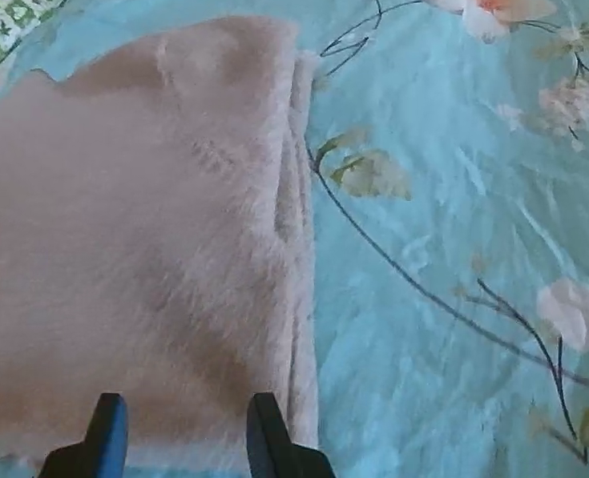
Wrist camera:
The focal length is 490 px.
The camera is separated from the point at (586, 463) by 13 cm.
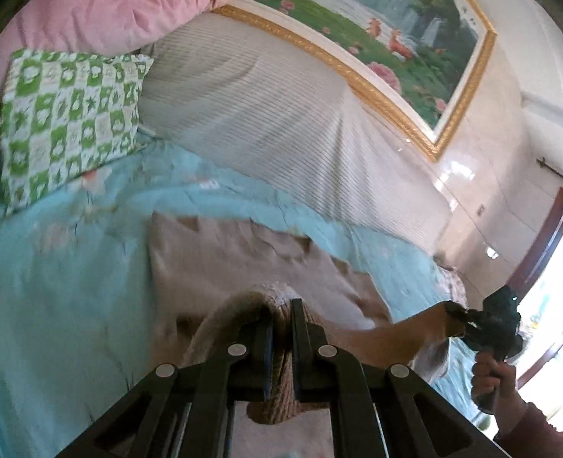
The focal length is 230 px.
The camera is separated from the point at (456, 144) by 96 cm.
